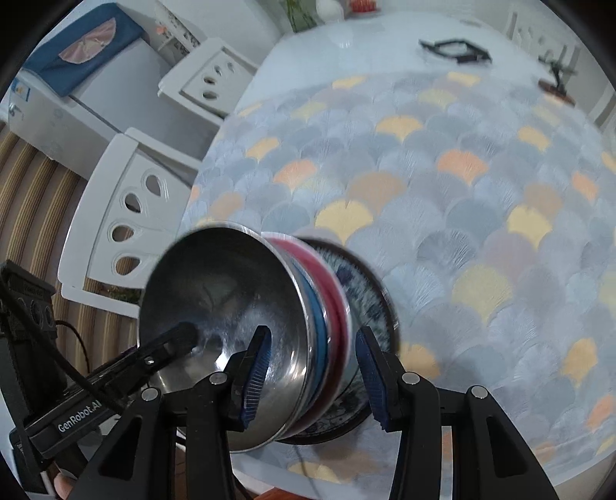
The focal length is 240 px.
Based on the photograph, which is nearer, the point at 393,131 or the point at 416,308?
the point at 416,308

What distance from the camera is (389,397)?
69 mm

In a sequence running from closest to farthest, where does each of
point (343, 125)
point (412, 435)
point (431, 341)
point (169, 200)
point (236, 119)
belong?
point (412, 435), point (431, 341), point (343, 125), point (236, 119), point (169, 200)

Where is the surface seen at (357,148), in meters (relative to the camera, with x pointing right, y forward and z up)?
(0.056, 0.246, 0.145)

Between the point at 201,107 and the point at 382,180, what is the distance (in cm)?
55.1

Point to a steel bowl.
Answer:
(215, 284)

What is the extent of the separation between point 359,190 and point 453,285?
0.426 ft

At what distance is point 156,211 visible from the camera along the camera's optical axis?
405 millimetres

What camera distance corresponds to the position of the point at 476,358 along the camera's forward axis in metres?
0.147

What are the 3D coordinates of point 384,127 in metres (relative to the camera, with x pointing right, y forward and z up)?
(0.092, 0.243, 0.179)

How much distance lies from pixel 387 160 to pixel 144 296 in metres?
0.257

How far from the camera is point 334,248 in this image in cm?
19.7

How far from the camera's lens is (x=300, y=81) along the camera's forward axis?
353mm

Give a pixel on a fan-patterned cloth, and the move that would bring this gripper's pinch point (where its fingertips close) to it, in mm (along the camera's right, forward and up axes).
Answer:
(462, 192), offset (148, 59, 115)

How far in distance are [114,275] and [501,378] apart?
1.852ft

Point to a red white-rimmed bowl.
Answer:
[332,291]

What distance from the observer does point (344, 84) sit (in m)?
0.296

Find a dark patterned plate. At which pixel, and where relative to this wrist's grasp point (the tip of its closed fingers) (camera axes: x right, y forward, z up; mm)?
(361,300), offset (39, 51, 15)

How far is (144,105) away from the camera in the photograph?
2.372 feet

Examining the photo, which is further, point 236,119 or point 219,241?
point 236,119

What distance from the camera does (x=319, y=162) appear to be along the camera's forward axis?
0.258 meters

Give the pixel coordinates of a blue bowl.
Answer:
(318, 334)
